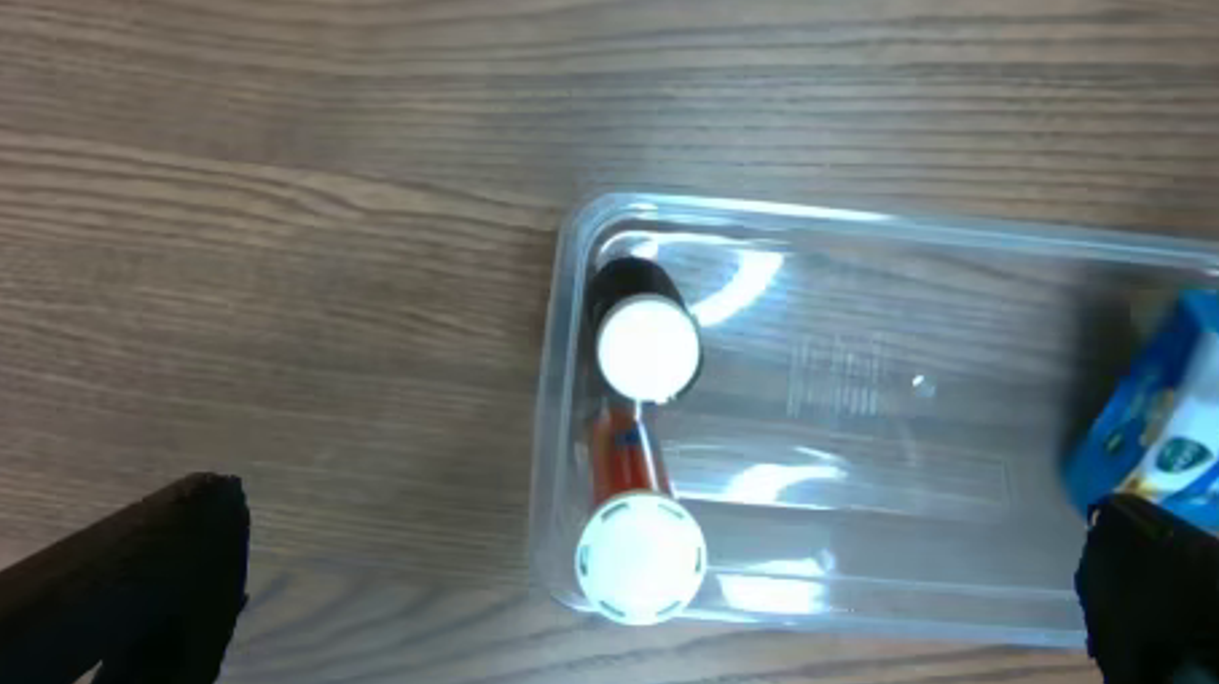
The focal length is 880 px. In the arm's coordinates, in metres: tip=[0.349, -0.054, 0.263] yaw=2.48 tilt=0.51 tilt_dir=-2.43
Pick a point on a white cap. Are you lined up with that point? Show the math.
White cap: at (648, 333)
Spot straight below the gripper: (598, 359)
Error right in the picture ≈ 0.014 m
Error up in the picture ≈ 0.007 m
Picture right, in the arm's axes = (cos(yaw), sin(yaw)) = (cos(2.48), sin(2.48)) = (-0.789, 0.614)
Picture up, in the arm's axes = (-sin(yaw), cos(yaw)) = (-0.614, -0.789)
Move = error right × picture right + error up × picture up = 0.014 × (-0.789, 0.614) + 0.007 × (-0.614, -0.789) = (-0.015, 0.003) m
New position = tip + move = (0.349, -0.054) + (-0.015, 0.003) = (0.334, -0.051) m
Distance to move = √((-0.015)² + 0.003²) = 0.015 m
Lined up (within 0.02 m)? 0.015 < 0.02, so yes
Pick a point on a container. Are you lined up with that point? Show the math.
Container: at (922, 344)
Spot straight below the gripper: (598, 359)
Error right in the picture ≈ 0.144 m
Error up in the picture ≈ -0.008 m
Picture right, in the arm's axes = (cos(yaw), sin(yaw)) = (cos(2.48), sin(2.48)) = (-0.789, 0.614)
Picture up, in the arm's axes = (-sin(yaw), cos(yaw)) = (-0.614, -0.789)
Move = error right × picture right + error up × picture up = 0.144 × (-0.789, 0.614) + (-0.008) × (-0.614, -0.789) = (-0.109, 0.095) m
New position = tip + move = (0.349, -0.054) + (-0.109, 0.095) = (0.240, 0.041) m
Distance to move = √((-0.109)² + 0.095²) = 0.145 m
Lined up (within 0.02 m)? 0.145 ≥ 0.02, so no
